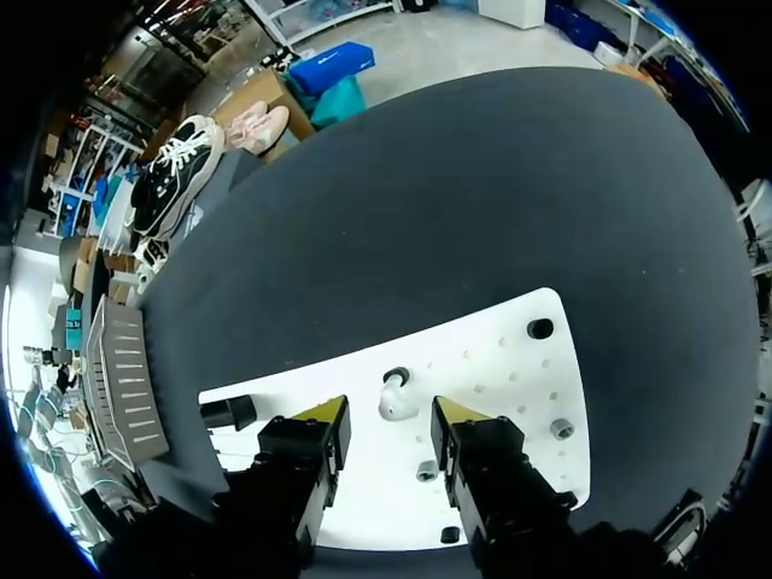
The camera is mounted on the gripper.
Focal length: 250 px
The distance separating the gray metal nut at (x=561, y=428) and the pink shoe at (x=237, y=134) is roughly 80.1 cm.
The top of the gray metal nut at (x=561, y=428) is 1.8 cm above the tabletop.
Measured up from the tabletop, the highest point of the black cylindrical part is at 4.3 cm.
